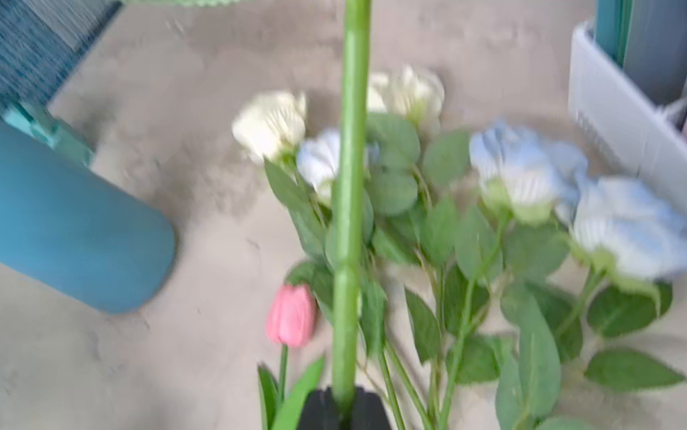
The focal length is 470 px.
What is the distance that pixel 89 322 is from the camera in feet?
1.558

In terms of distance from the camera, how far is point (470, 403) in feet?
1.095

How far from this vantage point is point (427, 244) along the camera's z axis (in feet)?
1.219

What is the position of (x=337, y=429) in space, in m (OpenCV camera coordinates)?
(-0.001, 0.035, 0.088)

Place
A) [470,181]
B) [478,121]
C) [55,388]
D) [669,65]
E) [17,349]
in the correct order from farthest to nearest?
[17,349]
[55,388]
[478,121]
[470,181]
[669,65]

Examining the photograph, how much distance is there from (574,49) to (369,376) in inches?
10.60

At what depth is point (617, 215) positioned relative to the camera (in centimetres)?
29.7

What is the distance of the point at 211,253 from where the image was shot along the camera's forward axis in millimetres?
459

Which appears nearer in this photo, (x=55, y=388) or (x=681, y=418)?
(x=681, y=418)

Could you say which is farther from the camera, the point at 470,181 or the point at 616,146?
the point at 470,181

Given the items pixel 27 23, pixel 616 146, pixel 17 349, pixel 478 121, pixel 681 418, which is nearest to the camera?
pixel 681 418

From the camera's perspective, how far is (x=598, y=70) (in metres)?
0.313

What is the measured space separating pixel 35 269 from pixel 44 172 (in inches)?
3.28

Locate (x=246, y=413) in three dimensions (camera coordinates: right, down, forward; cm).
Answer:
(-7.5, 14.1, 38.4)

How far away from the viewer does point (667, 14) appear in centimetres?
27.7

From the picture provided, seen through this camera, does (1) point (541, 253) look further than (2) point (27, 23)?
No

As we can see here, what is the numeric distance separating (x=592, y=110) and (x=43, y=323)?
54.9 centimetres

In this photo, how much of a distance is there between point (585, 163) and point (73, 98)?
2.173 ft

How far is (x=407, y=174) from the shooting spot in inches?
15.18

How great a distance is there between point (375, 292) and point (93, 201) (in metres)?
0.237

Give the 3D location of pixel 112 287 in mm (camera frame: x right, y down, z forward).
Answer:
(-205, 58, 426)

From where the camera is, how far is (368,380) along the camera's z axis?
0.364 metres

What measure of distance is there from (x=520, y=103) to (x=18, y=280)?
0.562 meters
